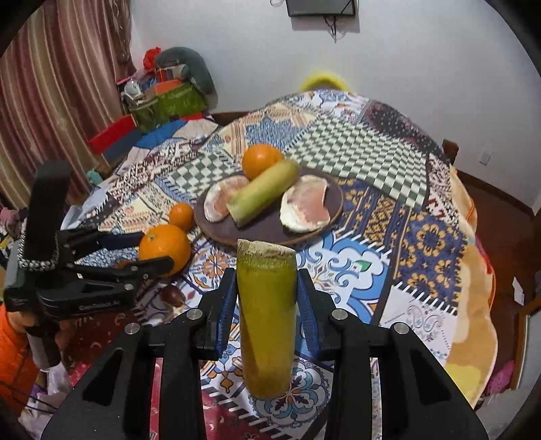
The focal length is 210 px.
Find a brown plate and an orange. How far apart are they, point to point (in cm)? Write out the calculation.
Brown plate: pixel (265, 228), depth ≈ 24.2 cm
Orange: pixel (260, 156), depth ≈ 28.8 cm
Gap in the image plane ≈ 10.1 cm
Depth gap = 28.8 − 24.2 = 4.6 cm
Distance = √(gap in the image plane² + depth gap²) = √(10.1² + 4.6²) = 11.1 cm
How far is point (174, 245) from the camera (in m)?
0.204
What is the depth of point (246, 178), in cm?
31.1
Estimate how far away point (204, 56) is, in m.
1.197
